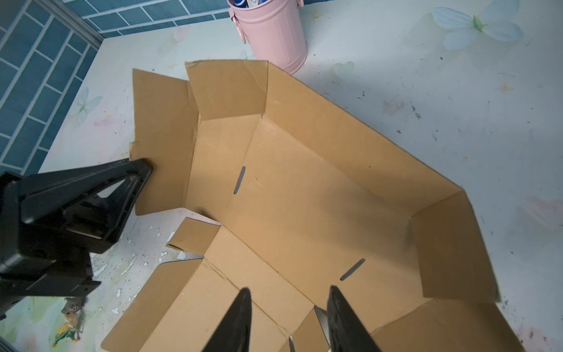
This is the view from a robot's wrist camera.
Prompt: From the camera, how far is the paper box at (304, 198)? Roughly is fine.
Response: Close to 8 inches.

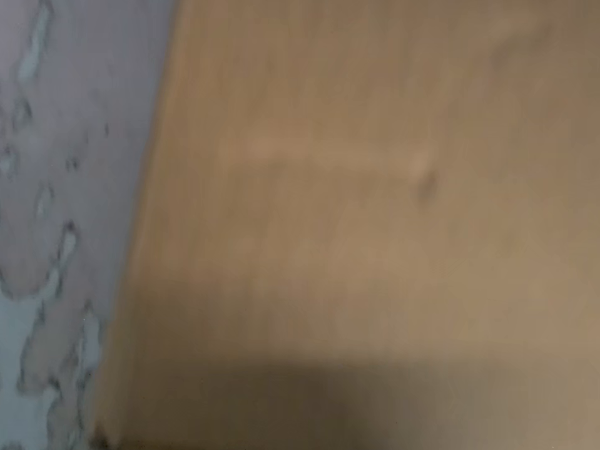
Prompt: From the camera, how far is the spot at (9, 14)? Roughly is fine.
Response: Close to 3 inches.

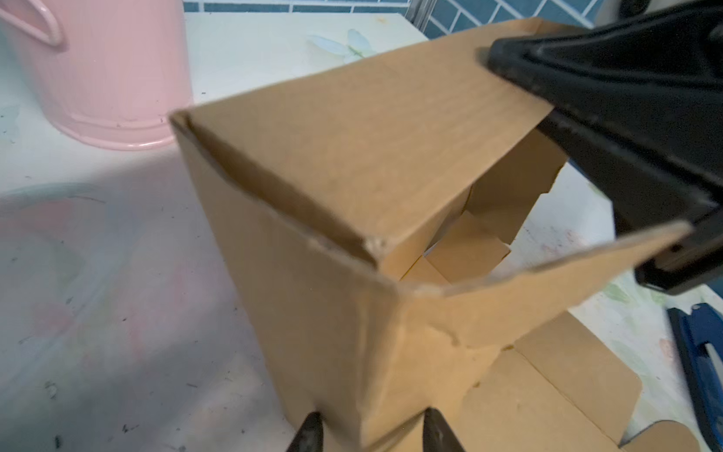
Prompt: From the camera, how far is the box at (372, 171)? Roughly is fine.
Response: Close to 2 inches.

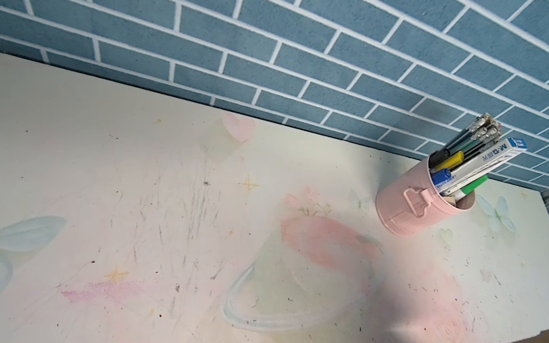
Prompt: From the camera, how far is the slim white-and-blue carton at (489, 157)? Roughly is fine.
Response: Close to 15 inches.

